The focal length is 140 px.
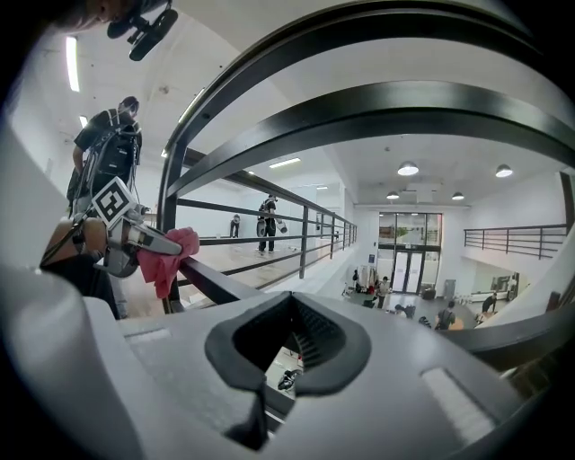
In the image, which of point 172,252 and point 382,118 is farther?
point 172,252

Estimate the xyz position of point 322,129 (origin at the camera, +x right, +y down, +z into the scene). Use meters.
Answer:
(0.032, -0.102, 0.124)

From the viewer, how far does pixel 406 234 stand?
219.69 inches

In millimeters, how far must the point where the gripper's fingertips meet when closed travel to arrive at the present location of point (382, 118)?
216

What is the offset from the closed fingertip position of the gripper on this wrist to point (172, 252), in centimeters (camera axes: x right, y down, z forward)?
(-23.4, 0.0, 11.2)

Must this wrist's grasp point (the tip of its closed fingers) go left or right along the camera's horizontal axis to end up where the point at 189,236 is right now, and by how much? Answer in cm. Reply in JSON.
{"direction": "left", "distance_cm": 21.2}

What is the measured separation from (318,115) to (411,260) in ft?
26.56

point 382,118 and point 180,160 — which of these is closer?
point 382,118

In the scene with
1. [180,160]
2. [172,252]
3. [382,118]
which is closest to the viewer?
[382,118]

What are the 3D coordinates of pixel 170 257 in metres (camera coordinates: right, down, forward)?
(-0.244, 0.062, 0.216)

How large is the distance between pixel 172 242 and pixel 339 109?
1.169ft

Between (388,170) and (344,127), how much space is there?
518.1cm

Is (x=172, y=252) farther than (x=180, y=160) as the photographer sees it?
No

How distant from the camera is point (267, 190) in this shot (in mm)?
933

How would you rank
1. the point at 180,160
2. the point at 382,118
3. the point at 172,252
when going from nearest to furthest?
the point at 382,118
the point at 172,252
the point at 180,160

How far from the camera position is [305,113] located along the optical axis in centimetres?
12.4

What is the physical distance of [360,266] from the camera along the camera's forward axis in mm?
6277

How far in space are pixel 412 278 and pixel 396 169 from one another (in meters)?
5.48

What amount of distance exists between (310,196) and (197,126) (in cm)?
481.5

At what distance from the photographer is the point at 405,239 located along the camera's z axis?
5.59 meters

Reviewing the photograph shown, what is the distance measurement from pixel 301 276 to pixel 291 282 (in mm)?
160

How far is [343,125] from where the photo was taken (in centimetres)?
12.2

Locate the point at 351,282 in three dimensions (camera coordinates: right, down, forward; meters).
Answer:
(3.118, 2.944, 6.493)

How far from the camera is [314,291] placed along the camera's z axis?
1146 mm

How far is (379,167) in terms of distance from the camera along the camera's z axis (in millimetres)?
3768

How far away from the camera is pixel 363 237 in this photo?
6416 millimetres
